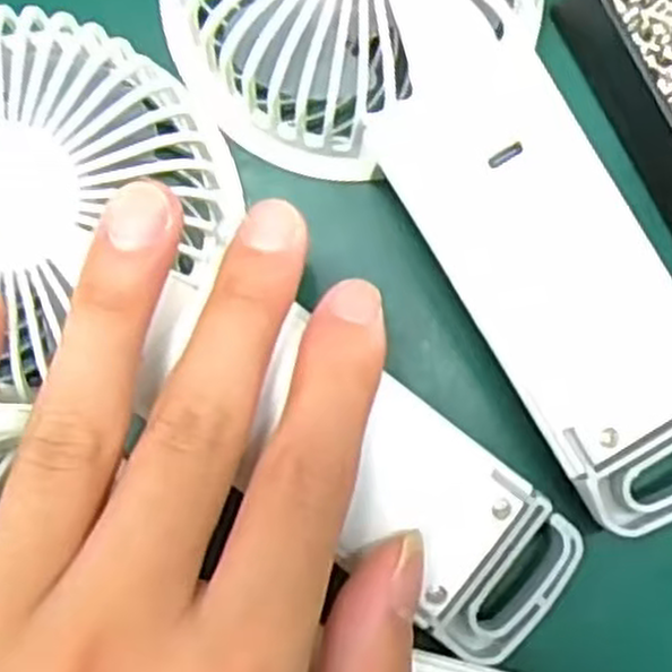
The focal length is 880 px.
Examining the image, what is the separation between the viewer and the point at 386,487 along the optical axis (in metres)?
0.184

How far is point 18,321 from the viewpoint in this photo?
0.169 m

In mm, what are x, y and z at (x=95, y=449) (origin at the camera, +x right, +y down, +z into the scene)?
(-43, 20, 155)

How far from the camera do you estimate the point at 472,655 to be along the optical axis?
0.631 feet

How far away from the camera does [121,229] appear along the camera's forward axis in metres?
0.162

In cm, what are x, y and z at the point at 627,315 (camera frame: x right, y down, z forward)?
(6.2, -0.4, 19.1)

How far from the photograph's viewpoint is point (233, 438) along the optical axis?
161 mm

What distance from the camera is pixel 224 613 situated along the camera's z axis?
0.465 ft

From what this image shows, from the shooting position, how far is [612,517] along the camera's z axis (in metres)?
0.193

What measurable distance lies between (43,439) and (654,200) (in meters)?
0.154

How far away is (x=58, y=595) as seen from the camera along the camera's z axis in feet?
0.461

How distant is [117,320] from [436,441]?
0.075 metres

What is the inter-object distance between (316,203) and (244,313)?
0.193 feet

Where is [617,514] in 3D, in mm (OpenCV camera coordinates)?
(62, 39, 193)

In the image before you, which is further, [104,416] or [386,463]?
[386,463]

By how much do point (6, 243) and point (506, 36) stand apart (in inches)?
4.31

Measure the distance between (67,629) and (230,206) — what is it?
0.357ft

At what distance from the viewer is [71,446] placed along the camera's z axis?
15.3 cm

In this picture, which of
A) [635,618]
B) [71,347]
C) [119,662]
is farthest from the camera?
[635,618]

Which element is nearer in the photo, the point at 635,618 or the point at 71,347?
the point at 71,347

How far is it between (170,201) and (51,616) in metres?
0.077

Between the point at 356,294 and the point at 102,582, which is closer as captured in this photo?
the point at 102,582

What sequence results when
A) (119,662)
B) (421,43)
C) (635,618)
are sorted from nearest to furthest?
(119,662), (421,43), (635,618)
